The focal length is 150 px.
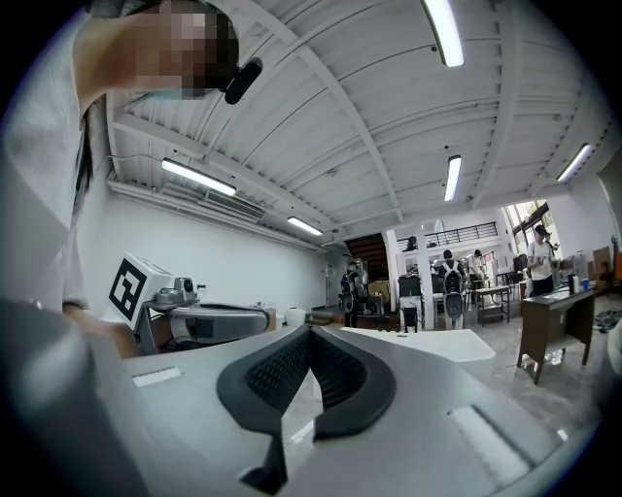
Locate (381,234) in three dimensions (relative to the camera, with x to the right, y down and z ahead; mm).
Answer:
(2309, -607, 4427)

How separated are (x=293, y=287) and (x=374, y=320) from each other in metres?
2.598

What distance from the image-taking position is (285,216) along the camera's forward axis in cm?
351.9

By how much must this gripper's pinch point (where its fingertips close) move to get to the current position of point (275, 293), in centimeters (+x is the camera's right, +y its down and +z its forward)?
(-96.1, 110.8, 401.5)

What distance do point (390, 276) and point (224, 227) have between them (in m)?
4.508

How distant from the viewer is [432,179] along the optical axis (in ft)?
6.879

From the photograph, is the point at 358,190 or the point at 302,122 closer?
the point at 302,122

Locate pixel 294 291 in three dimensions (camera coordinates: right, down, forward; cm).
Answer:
(-46.1, 124.5, 469.5)

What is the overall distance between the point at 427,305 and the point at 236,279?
15.013 feet

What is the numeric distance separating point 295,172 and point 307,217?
162.3cm

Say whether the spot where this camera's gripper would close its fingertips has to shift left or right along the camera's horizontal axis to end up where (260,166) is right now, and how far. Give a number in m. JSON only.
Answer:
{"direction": "left", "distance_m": 0.749}

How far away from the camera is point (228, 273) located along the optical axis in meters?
3.201

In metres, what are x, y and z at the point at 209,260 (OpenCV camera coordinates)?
(-2.195, 0.159, 2.899)

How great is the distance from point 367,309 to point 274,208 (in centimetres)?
359.4

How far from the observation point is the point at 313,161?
6.601 feet

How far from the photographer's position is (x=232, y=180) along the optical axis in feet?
7.444

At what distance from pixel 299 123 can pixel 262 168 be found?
94.3 centimetres

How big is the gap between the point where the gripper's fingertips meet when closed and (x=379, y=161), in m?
2.337

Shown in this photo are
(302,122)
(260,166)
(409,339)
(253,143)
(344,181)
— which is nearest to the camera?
(409,339)

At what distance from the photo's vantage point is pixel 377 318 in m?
3.459

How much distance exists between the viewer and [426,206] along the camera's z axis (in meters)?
2.986

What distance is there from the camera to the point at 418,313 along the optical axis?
2612mm

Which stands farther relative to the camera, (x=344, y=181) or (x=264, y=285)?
(x=264, y=285)

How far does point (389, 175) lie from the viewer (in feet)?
7.201

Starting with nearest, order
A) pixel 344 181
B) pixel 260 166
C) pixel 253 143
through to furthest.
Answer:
pixel 253 143
pixel 260 166
pixel 344 181

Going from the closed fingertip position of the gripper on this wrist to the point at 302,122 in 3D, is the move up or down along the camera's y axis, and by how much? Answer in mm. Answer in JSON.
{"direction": "up", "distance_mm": 1595}

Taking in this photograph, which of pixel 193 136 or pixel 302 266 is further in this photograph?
pixel 302 266
